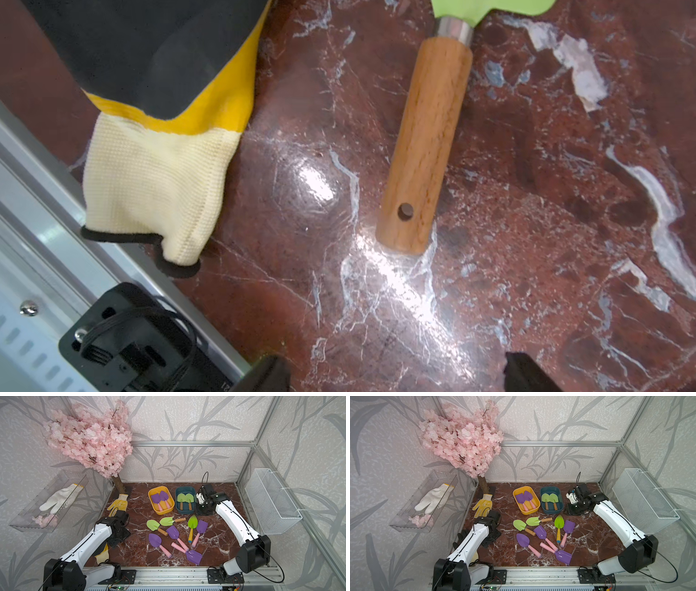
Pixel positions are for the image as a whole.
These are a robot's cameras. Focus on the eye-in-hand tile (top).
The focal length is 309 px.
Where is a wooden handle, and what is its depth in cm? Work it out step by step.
Pixel: (424, 145)
Endpoints: (398, 135), (451, 147)
Apparent size = sqrt((451 - 398)^2 + (147 - 135)^2) = 54 px
Actual size ≈ 2.1 cm
Depth = focal length * actual size / apparent size = 309 * 2.1 / 54 = 12.0 cm
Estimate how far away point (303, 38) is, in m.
0.142
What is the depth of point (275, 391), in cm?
9.0
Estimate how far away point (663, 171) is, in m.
0.140
